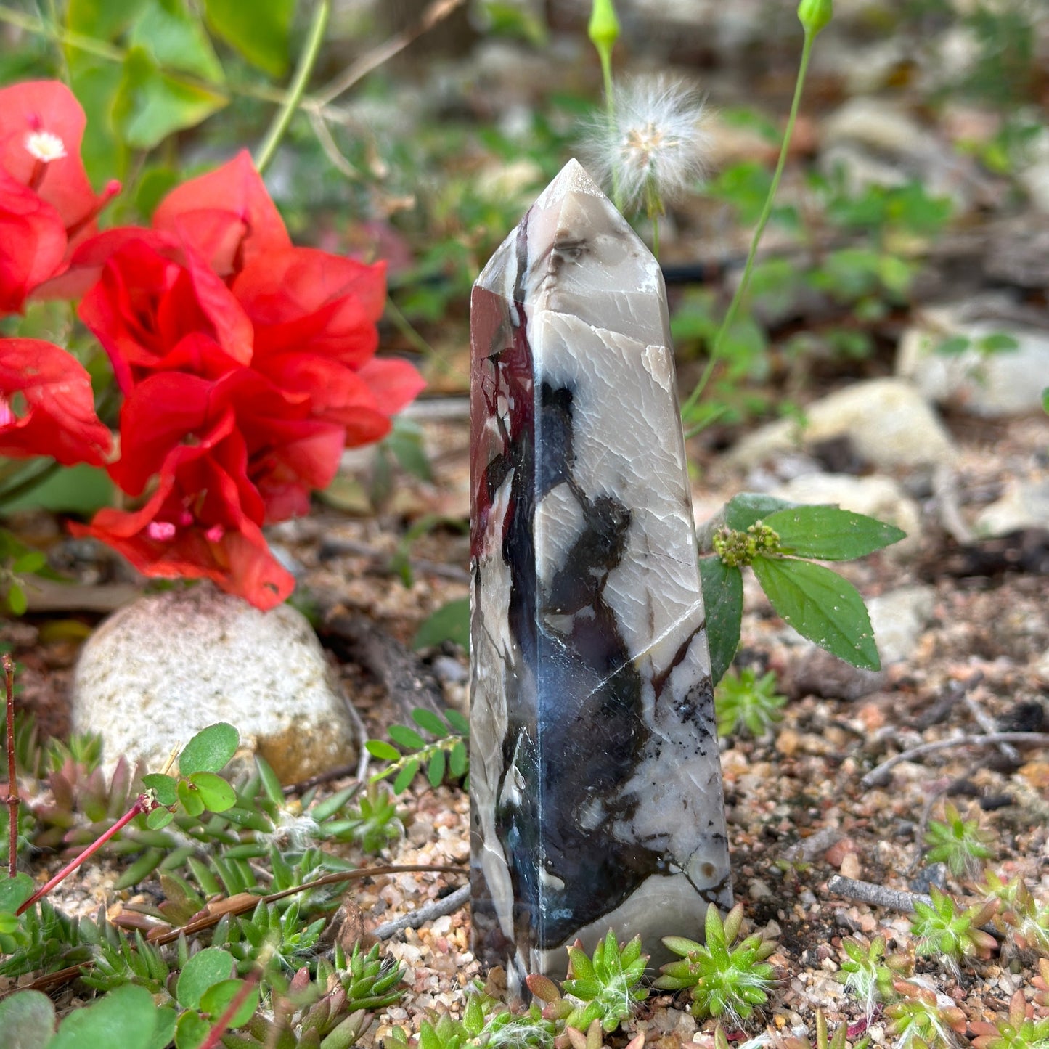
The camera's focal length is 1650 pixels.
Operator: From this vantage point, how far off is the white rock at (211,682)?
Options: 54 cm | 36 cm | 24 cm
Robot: 24 cm
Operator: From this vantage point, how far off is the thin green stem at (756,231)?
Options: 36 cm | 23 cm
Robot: 23 cm
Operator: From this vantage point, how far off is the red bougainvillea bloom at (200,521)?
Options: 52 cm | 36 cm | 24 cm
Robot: 24 cm
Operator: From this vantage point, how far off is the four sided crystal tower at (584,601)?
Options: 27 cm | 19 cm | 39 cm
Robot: 19 cm
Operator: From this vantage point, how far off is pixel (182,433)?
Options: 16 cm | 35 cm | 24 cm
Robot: 24 cm
